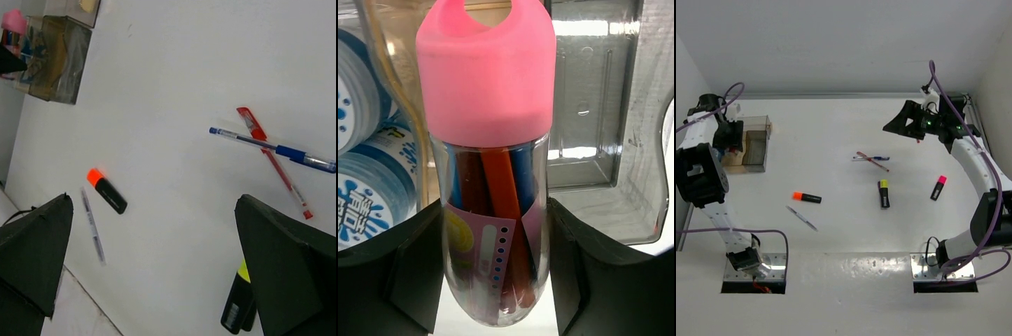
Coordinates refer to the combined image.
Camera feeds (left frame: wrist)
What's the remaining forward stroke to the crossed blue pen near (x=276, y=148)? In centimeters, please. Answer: 13.9 centimeters
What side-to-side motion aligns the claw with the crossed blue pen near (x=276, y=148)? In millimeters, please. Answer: right by 132 millimeters
